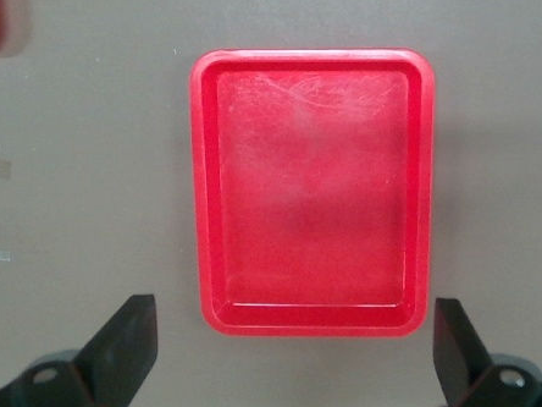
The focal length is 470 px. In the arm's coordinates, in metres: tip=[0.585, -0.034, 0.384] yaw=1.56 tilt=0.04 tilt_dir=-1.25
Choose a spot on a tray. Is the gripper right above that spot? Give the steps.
Tray: pixel (313, 139)
Spot straight below the gripper: (330, 144)
Offset right in the image: about -0.020 m
Offset up in the image: about 0.006 m
Image right, in the arm's axes = (cos(yaw), sin(yaw)) = (cos(1.56), sin(1.56)) = (0.011, 1.000)
Image up, in the arm's axes = (-sin(yaw), cos(yaw)) = (-1.000, 0.011)
Move = offset right * image right + offset up * image up = -0.020 * (0.011, 1.000) + 0.006 * (-1.000, 0.011) = (-0.006, -0.020) m
Target = tip + move = (0.585, -0.034) + (-0.006, -0.020) = (0.579, -0.054) m
Length of the move = sqrt((-0.006)^2 + (-0.020)^2) = 0.021 m
Lined up (within 0.02 m)? 0.021 >= 0.02, so no
